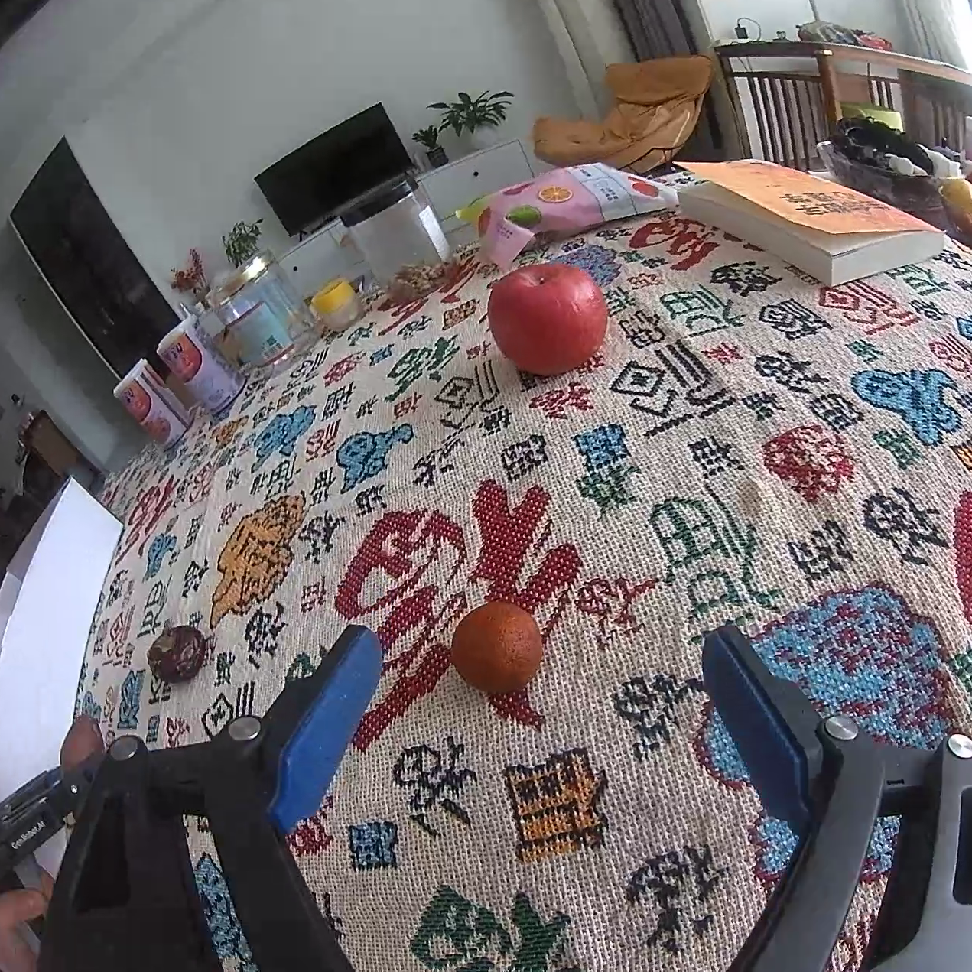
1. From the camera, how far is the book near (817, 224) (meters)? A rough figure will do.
I'd say 0.23 meters.
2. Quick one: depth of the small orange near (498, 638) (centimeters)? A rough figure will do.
I'd say 15 centimeters.
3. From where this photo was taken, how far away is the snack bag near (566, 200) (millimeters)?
That's 372 millimeters.
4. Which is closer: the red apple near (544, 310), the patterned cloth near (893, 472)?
It looks like the patterned cloth is nearer.
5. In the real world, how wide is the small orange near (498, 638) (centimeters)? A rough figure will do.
3 centimeters or so.
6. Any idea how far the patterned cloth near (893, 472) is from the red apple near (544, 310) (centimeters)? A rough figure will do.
It comes to 19 centimeters.
